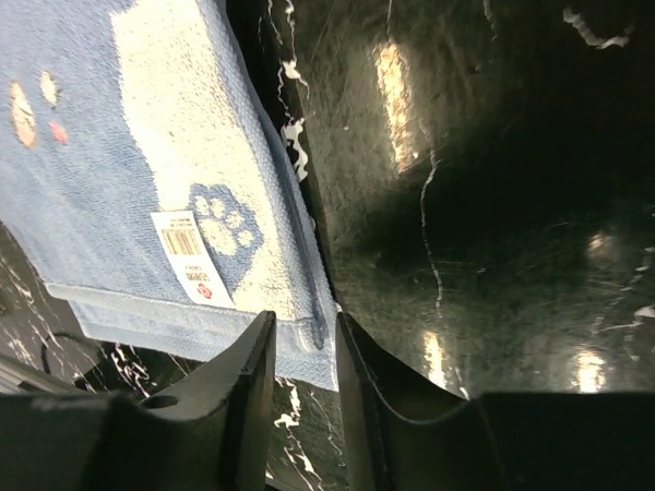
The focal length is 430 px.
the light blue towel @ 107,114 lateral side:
left
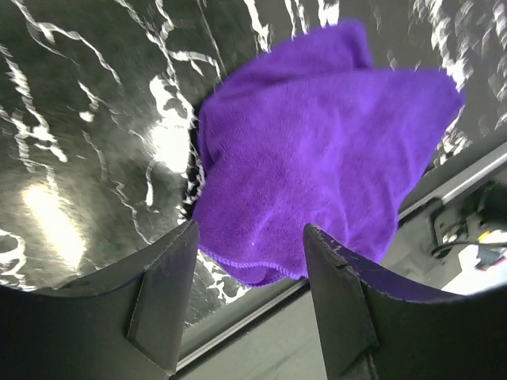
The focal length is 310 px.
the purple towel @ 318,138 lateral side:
right
